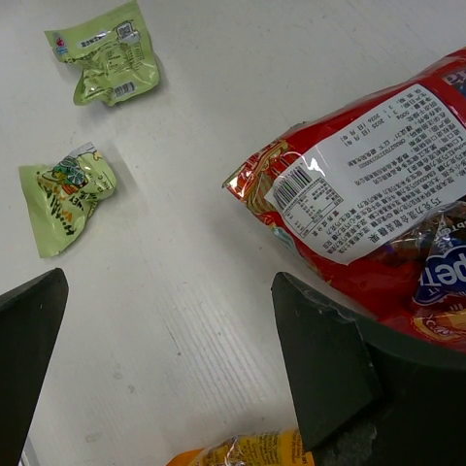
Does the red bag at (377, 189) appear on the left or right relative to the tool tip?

right

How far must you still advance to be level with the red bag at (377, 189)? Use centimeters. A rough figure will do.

5 cm

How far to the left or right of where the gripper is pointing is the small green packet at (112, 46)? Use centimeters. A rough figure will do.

6 cm left

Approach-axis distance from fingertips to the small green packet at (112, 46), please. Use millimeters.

260 mm

